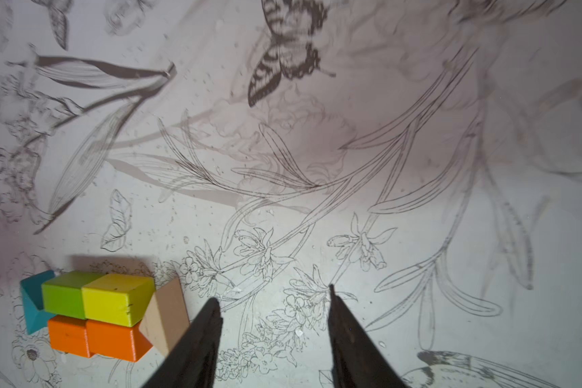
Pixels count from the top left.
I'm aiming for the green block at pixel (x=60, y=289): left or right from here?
The green block at pixel (x=60, y=289)? left.
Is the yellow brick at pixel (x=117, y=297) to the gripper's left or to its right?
For the yellow brick at pixel (x=117, y=297), it's left.
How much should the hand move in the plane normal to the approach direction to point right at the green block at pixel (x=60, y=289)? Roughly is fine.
The alignment correction needed for the green block at pixel (x=60, y=289) in the gripper's frame is 21 cm to the left and 10 cm down.
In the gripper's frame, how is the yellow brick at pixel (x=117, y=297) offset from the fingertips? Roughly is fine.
It's 14 cm to the left, 9 cm down and 7 cm forward.
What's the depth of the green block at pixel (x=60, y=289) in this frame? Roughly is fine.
It's roughly 23 cm from the lens.
